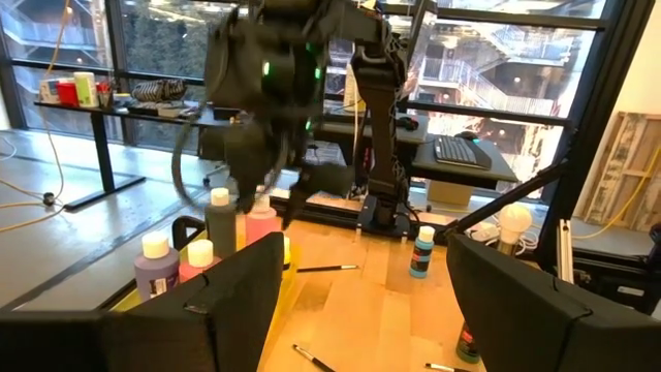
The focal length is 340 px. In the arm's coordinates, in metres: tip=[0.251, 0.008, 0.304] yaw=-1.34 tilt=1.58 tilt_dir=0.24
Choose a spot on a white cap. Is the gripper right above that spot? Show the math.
White cap: pixel (155, 239)
Going straight down, the gripper lands: below the picture
Offset right in the picture: about -0.203 m
Offset up in the picture: about 0.248 m
Picture right, in the arm's axes = (cos(yaw), sin(yaw)) = (cos(-1.34), sin(-1.34)) = (0.229, -0.973)
Picture up, in the arm's axes = (-sin(yaw), cos(yaw)) = (0.973, 0.229)
Move = offset right * picture right + offset up * picture up = -0.203 * (0.229, -0.973) + 0.248 * (0.973, 0.229) = (0.195, 0.254) m
New position = tip + move = (0.251, 0.008) + (0.195, 0.254) = (0.446, 0.262) m
Length of the move = sqrt(0.195^2 + 0.254^2) = 0.320 m
Lined up (within 0.02 m)? 0.320 >= 0.02, so no
